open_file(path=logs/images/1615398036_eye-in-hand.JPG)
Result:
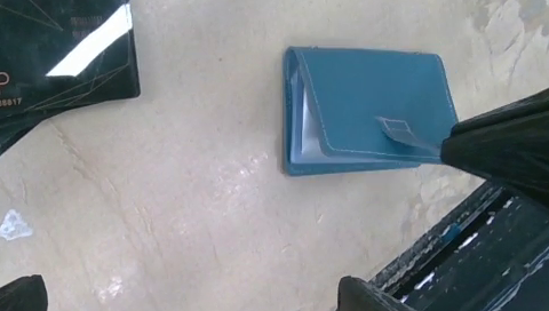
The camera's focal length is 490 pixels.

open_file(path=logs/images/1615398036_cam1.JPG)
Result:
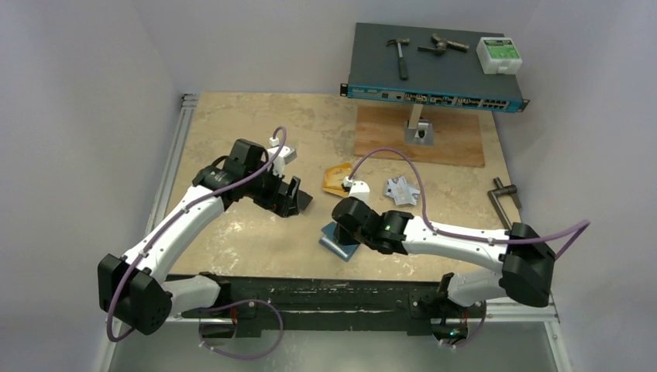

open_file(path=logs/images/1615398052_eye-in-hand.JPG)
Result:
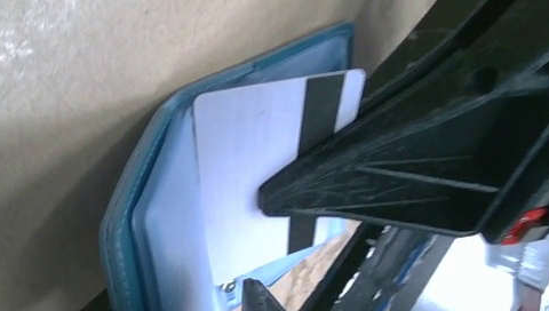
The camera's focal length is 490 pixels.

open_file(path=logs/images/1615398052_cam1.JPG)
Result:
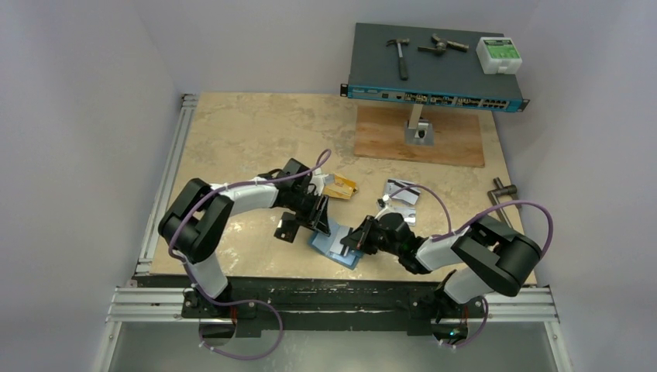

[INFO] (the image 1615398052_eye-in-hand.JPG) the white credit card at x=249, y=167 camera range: 17.1 centimeters.
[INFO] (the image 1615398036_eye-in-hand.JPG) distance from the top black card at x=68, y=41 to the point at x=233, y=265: 16.3 centimeters.
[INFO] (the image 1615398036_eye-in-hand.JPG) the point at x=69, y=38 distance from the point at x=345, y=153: 15.0 centimeters.
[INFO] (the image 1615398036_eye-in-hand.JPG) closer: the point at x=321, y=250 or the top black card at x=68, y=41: The top black card at x=68, y=41.
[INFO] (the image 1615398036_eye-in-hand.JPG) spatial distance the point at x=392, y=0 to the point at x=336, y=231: 15.2 centimeters.
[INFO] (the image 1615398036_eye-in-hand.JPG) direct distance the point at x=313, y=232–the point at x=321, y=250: 1.5 centimeters.
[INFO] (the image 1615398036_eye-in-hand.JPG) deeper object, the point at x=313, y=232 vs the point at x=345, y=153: The point at x=313, y=232.
